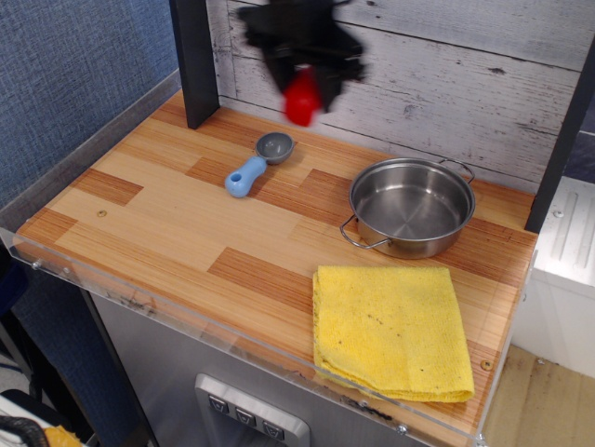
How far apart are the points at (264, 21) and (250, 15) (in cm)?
1.4
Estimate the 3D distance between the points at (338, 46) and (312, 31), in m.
0.021
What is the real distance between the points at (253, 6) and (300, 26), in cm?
6.1
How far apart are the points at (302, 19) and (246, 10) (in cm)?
6.4
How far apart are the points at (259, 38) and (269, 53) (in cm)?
1.9
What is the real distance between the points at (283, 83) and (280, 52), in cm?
2.8
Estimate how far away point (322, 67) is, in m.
0.392
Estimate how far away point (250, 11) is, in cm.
40.9
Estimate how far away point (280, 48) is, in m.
0.413
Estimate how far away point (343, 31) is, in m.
0.385
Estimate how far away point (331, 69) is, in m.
0.394
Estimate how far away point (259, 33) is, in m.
0.423
